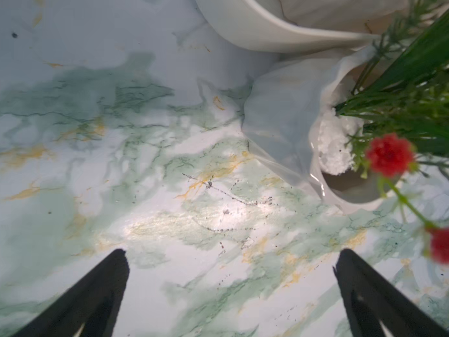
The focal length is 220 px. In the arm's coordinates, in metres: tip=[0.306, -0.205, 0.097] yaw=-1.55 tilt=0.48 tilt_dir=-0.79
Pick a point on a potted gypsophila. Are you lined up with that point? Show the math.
Potted gypsophila: at (440, 112)
Going straight down, the gripper lands at: (191, 192)
Error right in the image ≈ 0.069 m
Error up in the image ≈ 0.061 m
Image right, in the arm's axes = (cos(yaw), sin(yaw)) = (cos(-1.55), sin(-1.55)) = (0.021, -1.000)
Image up, in the arm's axes = (-sin(yaw), cos(yaw)) = (1.000, 0.021)
Move = error right · image right + error up · image up = 0.069 · (0.021, -1.000) + 0.061 · (1.000, 0.021) = (0.062, -0.068) m
New position = tip + move = (0.306, -0.205) + (0.062, -0.068) = (0.368, -0.273) m
Length of the move = √(0.062² + (-0.068)²) = 0.092 m
Lined up (within 0.02 m)? 0.092 ≥ 0.02, so no
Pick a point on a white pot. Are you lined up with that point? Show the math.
White pot: at (242, 11)
Going straight down, the gripper lands at: (191, 192)
Error right in the image ≈ 0.013 m
Error up in the image ≈ 0.104 m
Image right, in the arm's axes = (cos(yaw), sin(yaw)) = (cos(-1.55), sin(-1.55)) = (0.021, -1.000)
Image up, in the arm's axes = (-sin(yaw), cos(yaw)) = (1.000, 0.021)
Move = error right · image right + error up · image up = 0.013 · (0.021, -1.000) + 0.104 · (1.000, 0.021) = (0.104, -0.011) m
New position = tip + move = (0.306, -0.205) + (0.104, -0.011) = (0.410, -0.216) m
Length of the move = √(0.104² + (-0.011)²) = 0.105 m
Lined up (within 0.02 m)? 0.105 ≥ 0.02, so no
